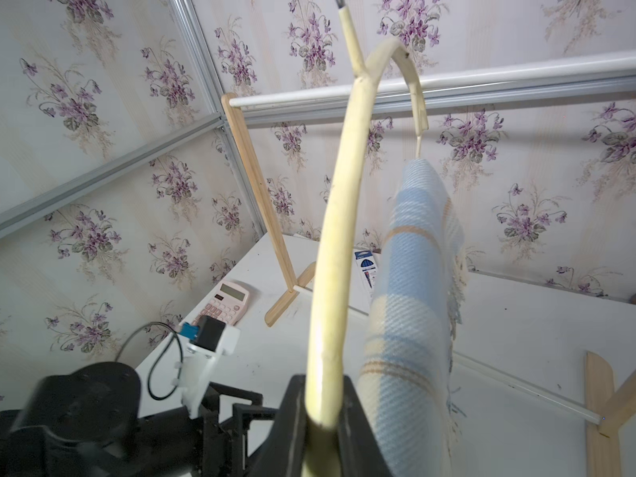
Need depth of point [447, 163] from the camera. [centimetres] 58.8 centimetres
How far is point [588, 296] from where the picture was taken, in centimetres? 54.4 centimetres
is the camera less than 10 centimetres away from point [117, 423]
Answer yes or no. No
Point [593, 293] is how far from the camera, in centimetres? 57.0 centimetres
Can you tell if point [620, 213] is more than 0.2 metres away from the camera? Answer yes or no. Yes
